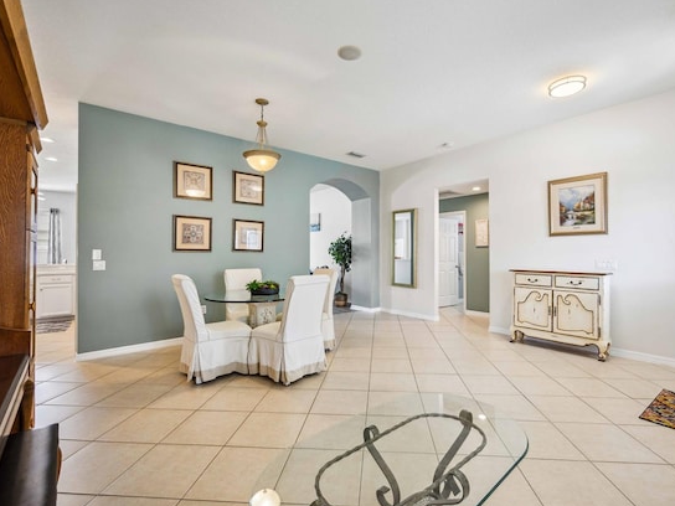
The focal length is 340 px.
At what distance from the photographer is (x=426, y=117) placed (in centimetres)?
410

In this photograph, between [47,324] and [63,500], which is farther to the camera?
[47,324]

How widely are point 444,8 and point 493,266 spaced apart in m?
3.66

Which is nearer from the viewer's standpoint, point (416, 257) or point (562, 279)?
point (562, 279)

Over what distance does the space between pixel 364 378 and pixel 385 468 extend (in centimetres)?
176

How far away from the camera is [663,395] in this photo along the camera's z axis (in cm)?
265

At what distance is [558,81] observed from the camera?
312 cm

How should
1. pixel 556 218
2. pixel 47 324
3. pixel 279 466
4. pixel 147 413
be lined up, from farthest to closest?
pixel 47 324
pixel 556 218
pixel 147 413
pixel 279 466

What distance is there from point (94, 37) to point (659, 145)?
540 cm

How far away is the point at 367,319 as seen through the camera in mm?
5984

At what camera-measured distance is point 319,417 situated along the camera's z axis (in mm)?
2400

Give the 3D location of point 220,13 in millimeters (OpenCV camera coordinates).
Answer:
(-814, -1682, 2377)

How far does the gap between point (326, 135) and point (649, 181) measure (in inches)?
153

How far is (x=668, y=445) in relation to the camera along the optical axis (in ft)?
6.42

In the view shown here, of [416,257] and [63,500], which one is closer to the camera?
[63,500]

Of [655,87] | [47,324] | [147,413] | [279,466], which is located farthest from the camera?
[47,324]

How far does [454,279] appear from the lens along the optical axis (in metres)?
7.63

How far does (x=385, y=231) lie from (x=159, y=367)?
14.9 ft

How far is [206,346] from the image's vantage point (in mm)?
3102

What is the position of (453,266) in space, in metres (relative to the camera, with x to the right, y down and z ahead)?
(2.68, 0.30, 7.56)

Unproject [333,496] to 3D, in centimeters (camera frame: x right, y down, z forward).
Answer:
(-1, 91, 126)

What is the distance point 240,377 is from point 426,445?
2.19 metres

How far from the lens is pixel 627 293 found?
361 cm
